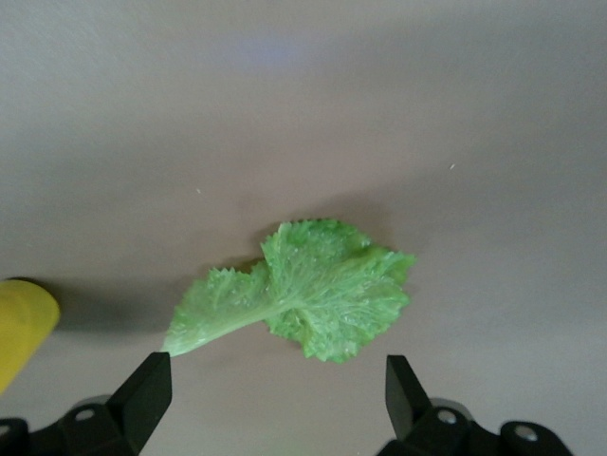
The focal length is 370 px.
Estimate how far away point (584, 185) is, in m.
0.241
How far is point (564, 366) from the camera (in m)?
0.329
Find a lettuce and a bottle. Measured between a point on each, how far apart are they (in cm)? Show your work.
Lettuce: at (325, 289), depth: about 24.1 cm
Bottle: at (28, 308), depth: about 23.1 cm
Gap across the image: about 18.9 cm
Depth gap = 24.1 - 23.1 = 1.0 cm
Total distance = sqrt(gap across the image^2 + depth gap^2) = sqrt(18.9^2 + 1.0^2) = 18.9 cm
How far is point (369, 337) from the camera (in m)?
0.275
